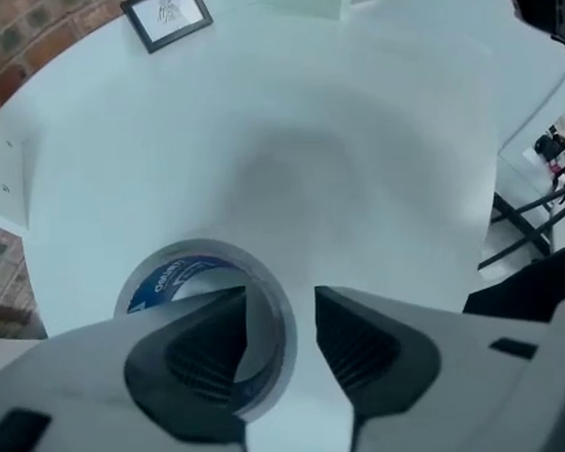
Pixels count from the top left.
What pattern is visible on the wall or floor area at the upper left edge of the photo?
A brick pattern
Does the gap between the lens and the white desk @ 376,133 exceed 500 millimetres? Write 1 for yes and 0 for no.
0
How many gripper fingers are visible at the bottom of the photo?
Two
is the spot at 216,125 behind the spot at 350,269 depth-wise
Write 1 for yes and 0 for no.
1
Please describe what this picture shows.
The picture shows a robotic gripper positioned above a round white table, with a roll of tape beneath its left finger and a small dark-framed picture near the far edge.
